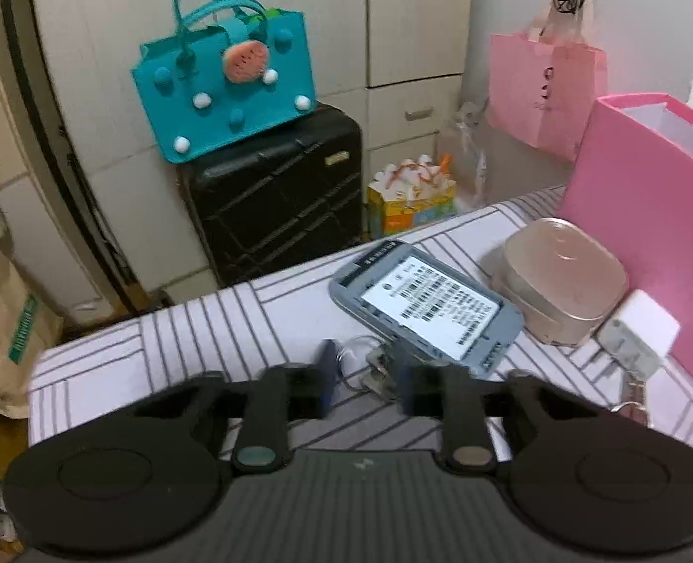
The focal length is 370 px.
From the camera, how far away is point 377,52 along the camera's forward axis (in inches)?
31.91

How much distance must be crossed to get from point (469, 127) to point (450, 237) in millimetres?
917

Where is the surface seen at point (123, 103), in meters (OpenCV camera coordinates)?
(-0.464, -0.358, 0.593)

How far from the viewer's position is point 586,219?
0.204 m

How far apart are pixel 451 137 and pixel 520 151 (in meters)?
0.224

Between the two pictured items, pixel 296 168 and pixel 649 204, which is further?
pixel 296 168

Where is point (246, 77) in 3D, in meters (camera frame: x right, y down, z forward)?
(-0.168, -0.331, 0.524)

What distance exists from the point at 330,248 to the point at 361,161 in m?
0.218

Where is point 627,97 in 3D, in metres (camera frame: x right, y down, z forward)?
(0.203, -0.131, 0.183)

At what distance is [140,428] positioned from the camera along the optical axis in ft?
0.210

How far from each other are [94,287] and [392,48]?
1.107 meters

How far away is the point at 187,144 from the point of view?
0.571 metres

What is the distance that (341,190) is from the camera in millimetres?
762

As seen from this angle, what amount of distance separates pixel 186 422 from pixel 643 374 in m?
0.223

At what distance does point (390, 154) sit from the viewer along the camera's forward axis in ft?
3.531

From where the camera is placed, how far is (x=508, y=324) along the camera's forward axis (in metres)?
0.183

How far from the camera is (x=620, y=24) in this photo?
467 mm

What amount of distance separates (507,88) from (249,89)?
630 mm

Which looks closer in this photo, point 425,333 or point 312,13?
point 425,333

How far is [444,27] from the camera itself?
0.837 meters

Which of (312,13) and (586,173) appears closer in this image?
(586,173)

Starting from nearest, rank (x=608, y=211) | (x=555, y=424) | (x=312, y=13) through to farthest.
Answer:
(x=555, y=424) → (x=608, y=211) → (x=312, y=13)

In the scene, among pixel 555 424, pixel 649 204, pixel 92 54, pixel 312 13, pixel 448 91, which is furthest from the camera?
pixel 448 91
